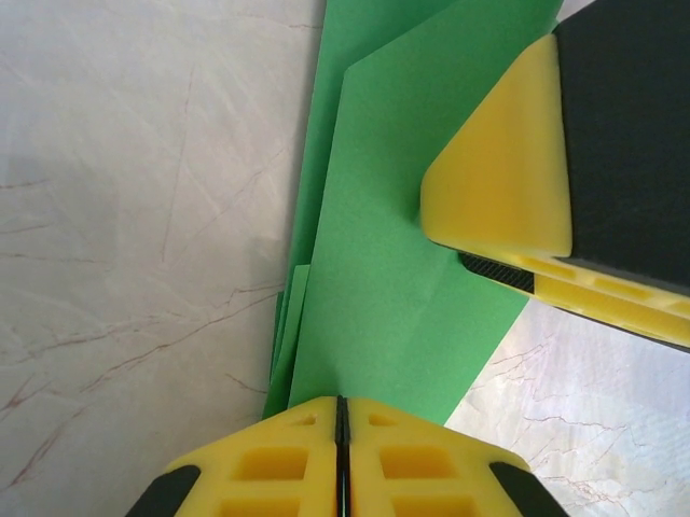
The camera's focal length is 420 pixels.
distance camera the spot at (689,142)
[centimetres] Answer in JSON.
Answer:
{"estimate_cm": 5.2}
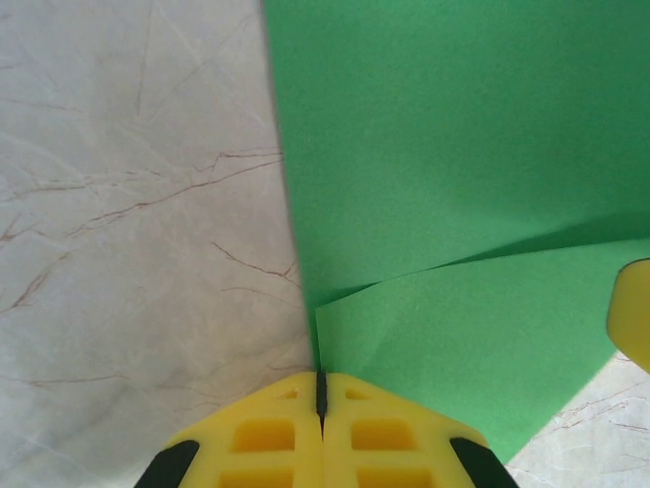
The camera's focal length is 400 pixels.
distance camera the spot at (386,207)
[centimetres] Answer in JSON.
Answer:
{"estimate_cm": 8.5}
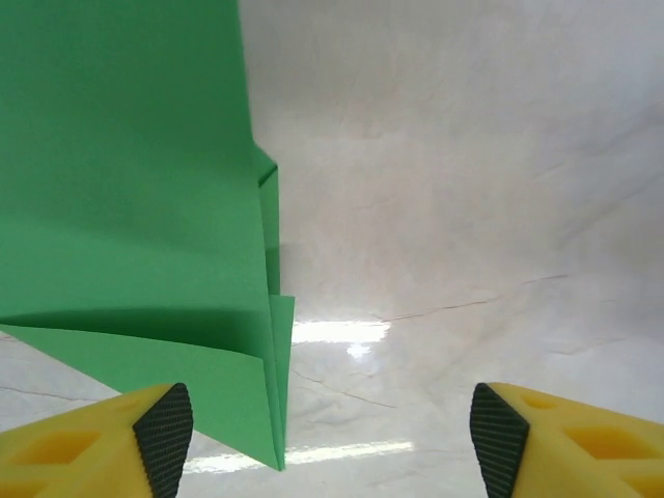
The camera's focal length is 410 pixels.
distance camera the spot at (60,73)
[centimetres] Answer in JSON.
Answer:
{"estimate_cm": 11.8}
